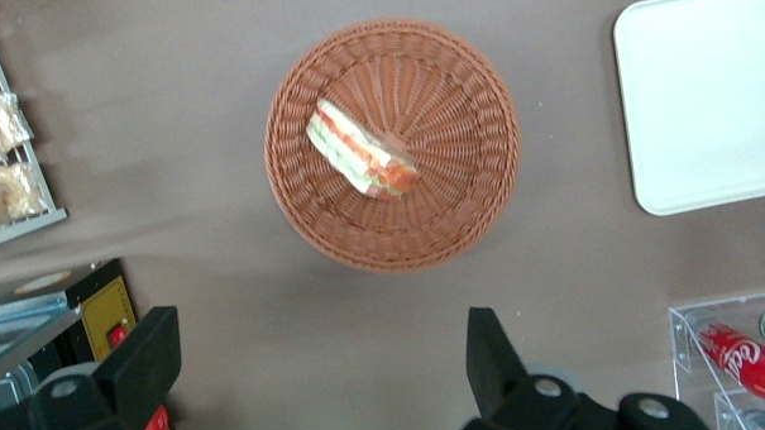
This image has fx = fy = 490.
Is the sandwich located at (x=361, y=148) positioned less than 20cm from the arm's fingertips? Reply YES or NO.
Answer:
NO.
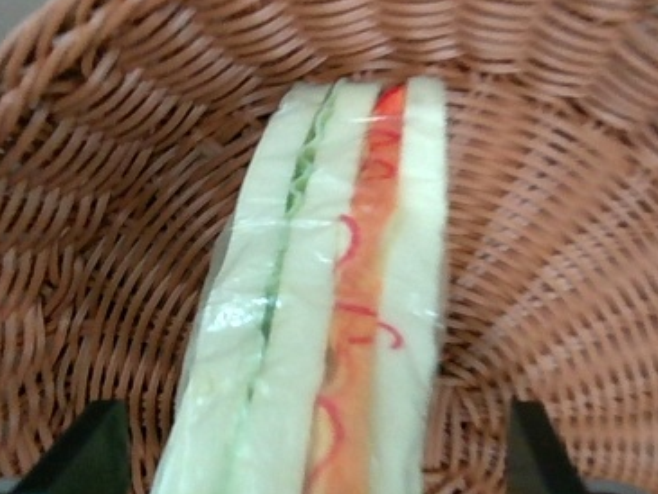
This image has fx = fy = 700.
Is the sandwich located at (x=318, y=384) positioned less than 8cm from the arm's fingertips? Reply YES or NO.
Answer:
YES.
